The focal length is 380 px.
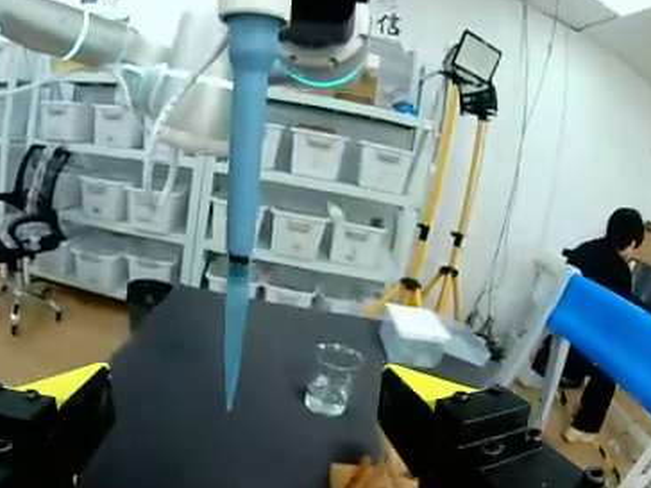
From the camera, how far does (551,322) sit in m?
0.38

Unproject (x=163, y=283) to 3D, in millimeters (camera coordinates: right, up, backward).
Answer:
(-877, -220, -1919)

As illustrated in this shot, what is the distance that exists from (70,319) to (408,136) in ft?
7.59

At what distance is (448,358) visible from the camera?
2.314 ft

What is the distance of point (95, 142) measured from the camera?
1.77 m

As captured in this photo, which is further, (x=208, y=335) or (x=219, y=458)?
(x=208, y=335)

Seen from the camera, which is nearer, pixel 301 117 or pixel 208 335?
pixel 208 335

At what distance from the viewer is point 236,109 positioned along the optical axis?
0.370 ft

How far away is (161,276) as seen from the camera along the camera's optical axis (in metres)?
1.98

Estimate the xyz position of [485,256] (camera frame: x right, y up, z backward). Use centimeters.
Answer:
(117.5, -9.3, -257.9)

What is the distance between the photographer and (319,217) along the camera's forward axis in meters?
1.91

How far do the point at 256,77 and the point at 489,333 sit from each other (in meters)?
2.99

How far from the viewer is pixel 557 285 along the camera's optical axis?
0.39 metres

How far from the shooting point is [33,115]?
1.68 metres

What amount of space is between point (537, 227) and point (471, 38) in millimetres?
1647

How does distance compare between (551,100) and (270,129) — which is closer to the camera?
(270,129)

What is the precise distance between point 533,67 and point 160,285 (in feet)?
9.81

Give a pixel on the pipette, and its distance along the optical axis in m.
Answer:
(240,140), 0.116 m
